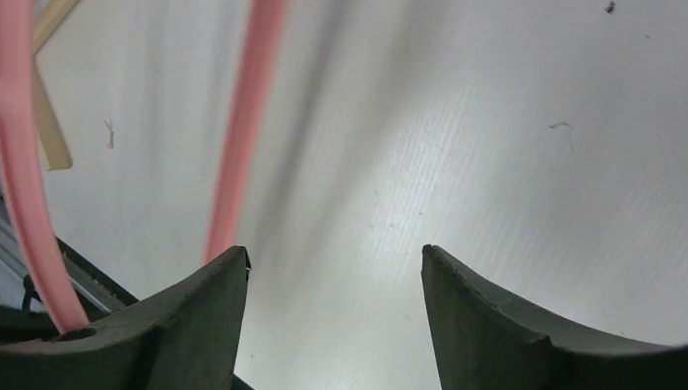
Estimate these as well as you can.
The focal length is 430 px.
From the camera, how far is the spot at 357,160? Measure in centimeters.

30.0 centimeters.

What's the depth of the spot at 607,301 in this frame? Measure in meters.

0.237 meters.

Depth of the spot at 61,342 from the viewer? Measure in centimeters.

6.7 centimeters.

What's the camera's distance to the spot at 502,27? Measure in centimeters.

24.3 centimeters.

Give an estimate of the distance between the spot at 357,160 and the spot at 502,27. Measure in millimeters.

121 millimeters.

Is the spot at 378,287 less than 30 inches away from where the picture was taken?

Yep.

